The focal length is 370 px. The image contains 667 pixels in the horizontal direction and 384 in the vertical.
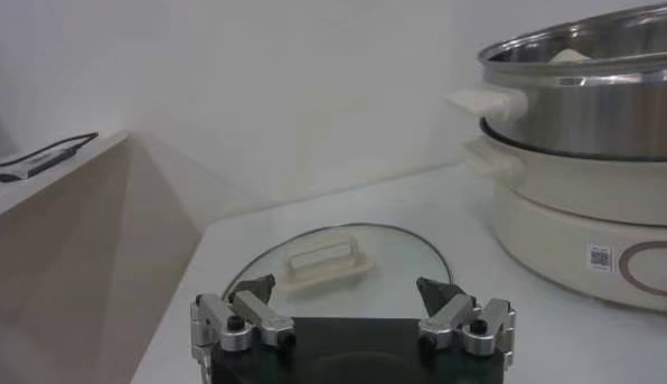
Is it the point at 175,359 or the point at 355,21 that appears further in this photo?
the point at 355,21

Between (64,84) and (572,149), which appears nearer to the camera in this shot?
(572,149)

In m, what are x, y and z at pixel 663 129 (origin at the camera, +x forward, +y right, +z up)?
(0.241, 0.218, 0.041)

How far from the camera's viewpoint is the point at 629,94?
243mm

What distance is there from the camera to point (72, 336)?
0.776 m

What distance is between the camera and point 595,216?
11.75 inches

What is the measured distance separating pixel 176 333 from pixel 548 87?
45.7 centimetres

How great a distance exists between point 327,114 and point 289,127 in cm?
6.8

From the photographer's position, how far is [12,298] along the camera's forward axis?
2.393 feet

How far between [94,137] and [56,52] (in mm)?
154

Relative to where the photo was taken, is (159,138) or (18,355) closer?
(159,138)

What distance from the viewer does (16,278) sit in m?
0.712

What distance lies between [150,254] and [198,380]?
1.379 ft

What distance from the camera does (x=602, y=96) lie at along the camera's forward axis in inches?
10.00

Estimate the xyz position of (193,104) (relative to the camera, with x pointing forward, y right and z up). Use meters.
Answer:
(0.606, -0.232, 0.144)

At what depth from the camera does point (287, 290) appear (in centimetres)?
45.3

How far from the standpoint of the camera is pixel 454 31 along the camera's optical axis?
0.582 meters
